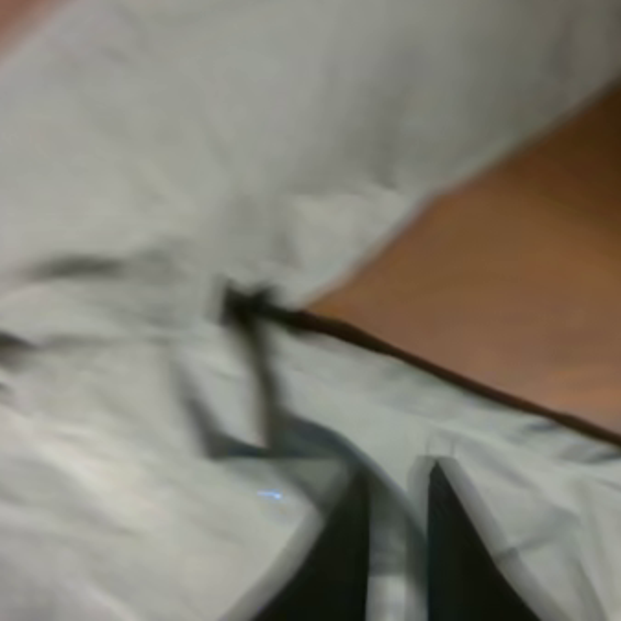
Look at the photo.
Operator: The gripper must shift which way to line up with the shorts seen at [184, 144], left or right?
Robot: Left, I think.
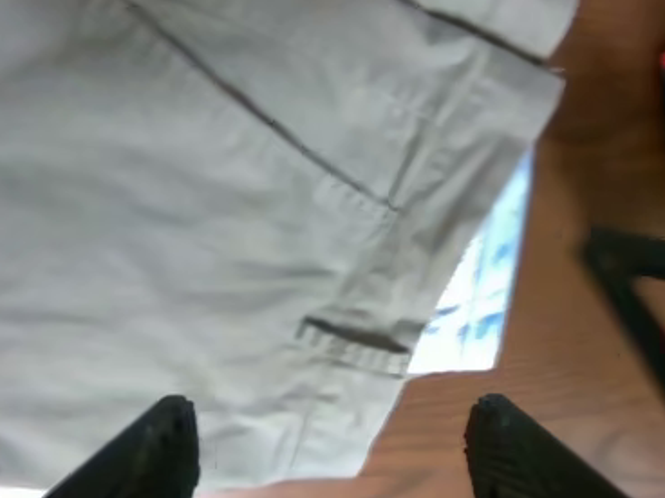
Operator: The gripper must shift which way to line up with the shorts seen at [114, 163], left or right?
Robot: Left, I think.
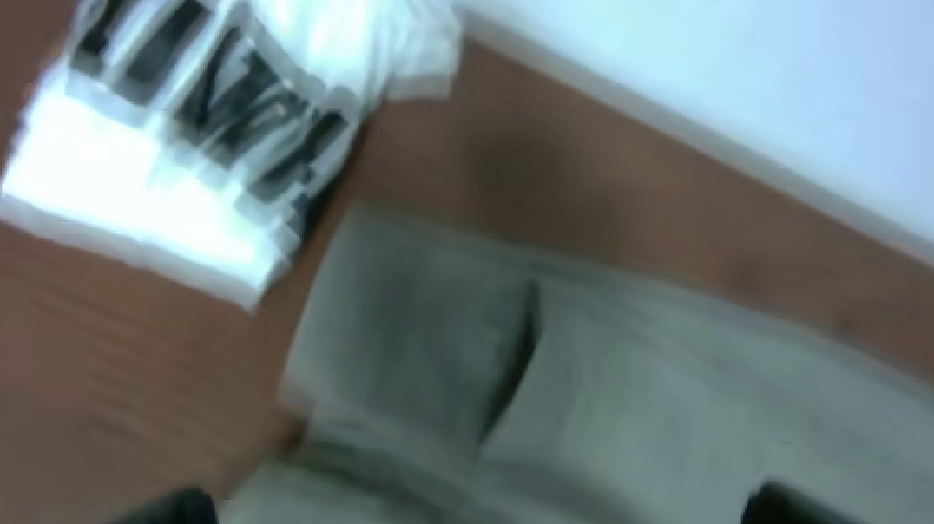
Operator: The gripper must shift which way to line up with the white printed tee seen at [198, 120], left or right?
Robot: Left, I think.
